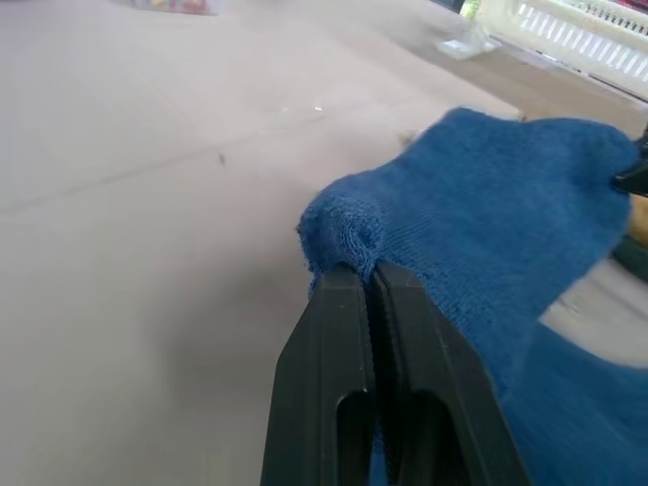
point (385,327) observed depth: 70 mm
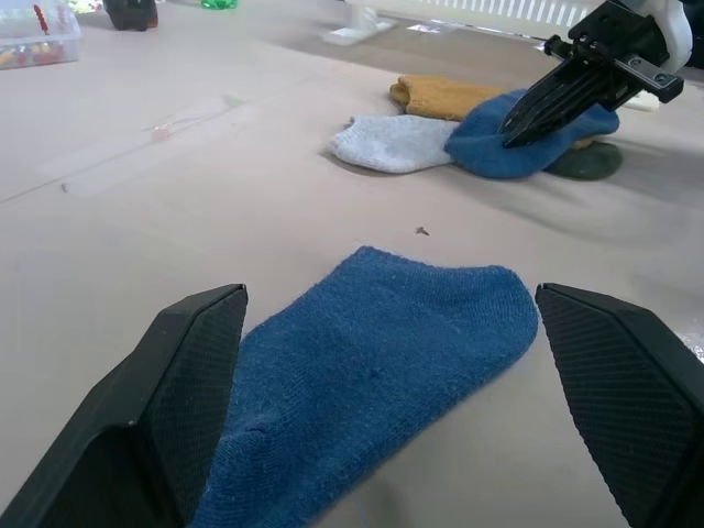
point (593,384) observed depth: 79 mm
